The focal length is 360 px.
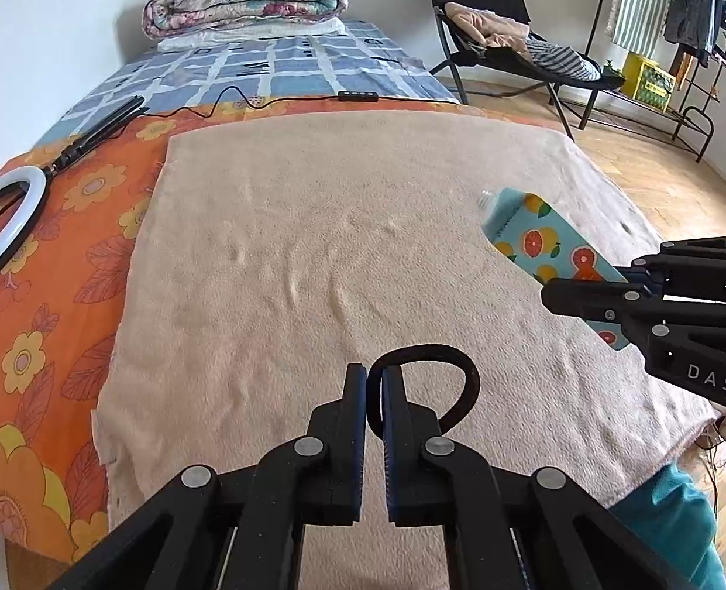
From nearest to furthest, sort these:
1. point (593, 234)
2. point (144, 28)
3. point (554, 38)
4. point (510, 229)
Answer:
point (510, 229) < point (593, 234) < point (144, 28) < point (554, 38)

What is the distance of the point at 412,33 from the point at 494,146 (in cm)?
145.5

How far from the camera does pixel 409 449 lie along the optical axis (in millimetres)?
79

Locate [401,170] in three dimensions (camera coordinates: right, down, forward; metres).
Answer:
(0.043, -0.142, 0.393)

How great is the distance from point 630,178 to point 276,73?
1468 mm

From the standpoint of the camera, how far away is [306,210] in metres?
0.335

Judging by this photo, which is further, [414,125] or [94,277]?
[414,125]

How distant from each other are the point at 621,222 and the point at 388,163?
0.335 meters

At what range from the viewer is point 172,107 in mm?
563

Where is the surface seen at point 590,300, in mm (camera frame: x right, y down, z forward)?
(102, 3, 139)

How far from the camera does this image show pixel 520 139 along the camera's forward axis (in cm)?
49.7

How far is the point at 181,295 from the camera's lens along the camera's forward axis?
0.261 m

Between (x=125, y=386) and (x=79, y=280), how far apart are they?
0.152 meters

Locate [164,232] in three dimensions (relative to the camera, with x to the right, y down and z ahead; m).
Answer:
(-0.190, -0.058, 0.304)

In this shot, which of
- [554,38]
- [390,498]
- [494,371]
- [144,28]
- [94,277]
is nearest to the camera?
[390,498]

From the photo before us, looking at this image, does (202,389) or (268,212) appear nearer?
(202,389)

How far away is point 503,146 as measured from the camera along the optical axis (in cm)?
47.1

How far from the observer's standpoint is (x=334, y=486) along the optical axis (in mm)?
72

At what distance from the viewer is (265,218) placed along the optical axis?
323 mm

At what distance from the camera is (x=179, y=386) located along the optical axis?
0.214 meters

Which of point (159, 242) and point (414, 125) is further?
point (414, 125)

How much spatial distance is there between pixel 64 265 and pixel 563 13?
2286 mm

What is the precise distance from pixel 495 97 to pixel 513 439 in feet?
5.914
